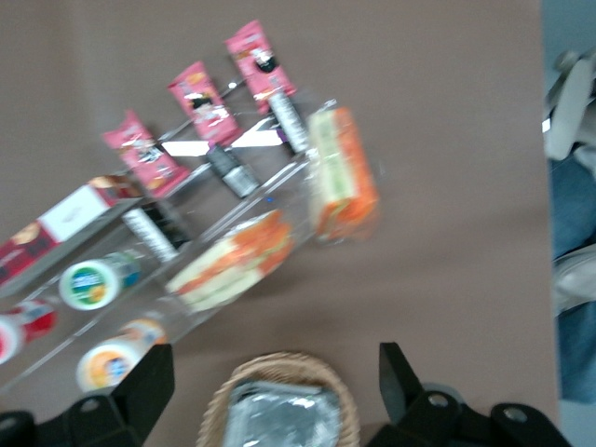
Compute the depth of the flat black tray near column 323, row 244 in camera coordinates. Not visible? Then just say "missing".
missing
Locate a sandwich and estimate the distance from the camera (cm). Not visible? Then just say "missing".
column 343, row 174, 34.2 cm
